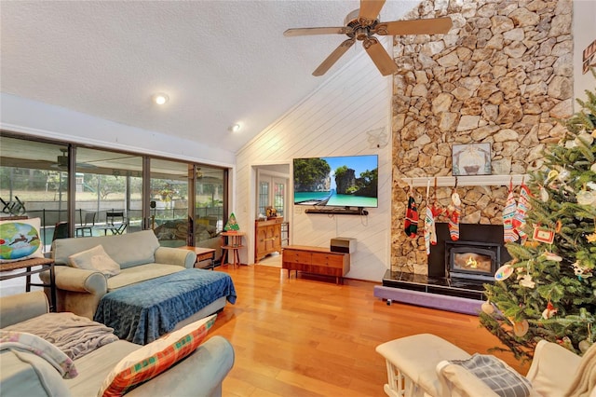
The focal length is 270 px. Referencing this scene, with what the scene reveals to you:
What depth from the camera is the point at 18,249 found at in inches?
90.8

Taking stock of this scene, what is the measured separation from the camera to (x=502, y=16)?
3.70 meters

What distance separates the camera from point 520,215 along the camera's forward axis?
10.6ft

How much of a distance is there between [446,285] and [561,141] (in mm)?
2289

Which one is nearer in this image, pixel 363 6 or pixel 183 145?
pixel 363 6

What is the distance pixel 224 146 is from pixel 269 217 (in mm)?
1890

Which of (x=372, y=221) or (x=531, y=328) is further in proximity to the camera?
(x=372, y=221)

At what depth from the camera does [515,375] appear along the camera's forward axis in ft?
4.28

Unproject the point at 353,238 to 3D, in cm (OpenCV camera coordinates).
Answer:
(94, 67, 454)

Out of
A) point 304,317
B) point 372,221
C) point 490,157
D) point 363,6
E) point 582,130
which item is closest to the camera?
point 582,130

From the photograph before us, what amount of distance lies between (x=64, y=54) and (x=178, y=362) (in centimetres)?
298

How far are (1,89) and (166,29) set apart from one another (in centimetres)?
168

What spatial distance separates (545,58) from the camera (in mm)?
3496

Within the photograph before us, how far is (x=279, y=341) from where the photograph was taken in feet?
8.30

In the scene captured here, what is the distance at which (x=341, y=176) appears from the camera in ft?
14.9

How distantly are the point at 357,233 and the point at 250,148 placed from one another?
2.71 m

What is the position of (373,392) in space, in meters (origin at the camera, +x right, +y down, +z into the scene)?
(0.54, 1.37, 1.88)

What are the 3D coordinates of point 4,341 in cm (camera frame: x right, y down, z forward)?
(-90, 44, 82)

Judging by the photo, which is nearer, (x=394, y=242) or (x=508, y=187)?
(x=508, y=187)

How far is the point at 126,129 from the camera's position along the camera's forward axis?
12.1 ft

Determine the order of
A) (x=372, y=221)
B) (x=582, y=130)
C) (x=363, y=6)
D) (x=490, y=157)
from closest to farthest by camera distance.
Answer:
(x=582, y=130)
(x=363, y=6)
(x=490, y=157)
(x=372, y=221)

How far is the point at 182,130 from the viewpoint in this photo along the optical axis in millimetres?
4289

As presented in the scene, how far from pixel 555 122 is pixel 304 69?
3480 millimetres
